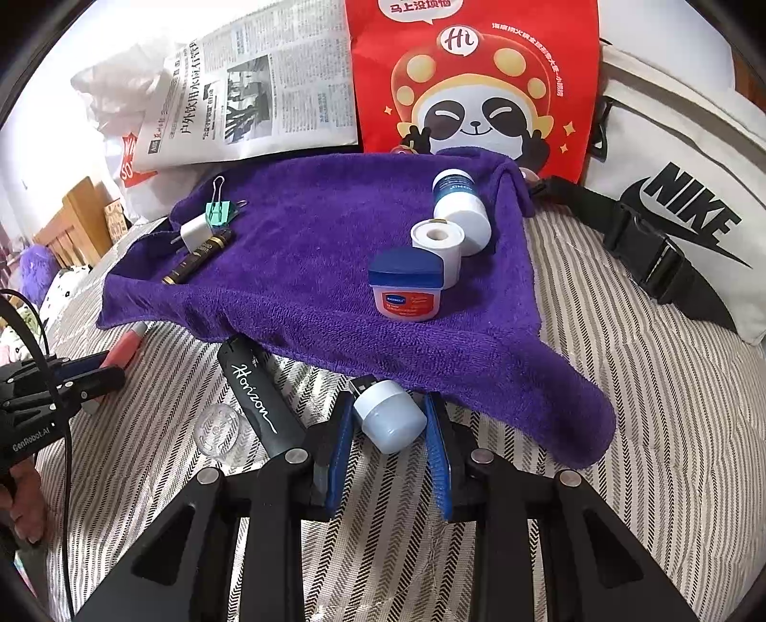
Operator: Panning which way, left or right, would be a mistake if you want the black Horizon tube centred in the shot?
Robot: Right
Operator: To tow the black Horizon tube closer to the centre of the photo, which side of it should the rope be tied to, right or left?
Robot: Right
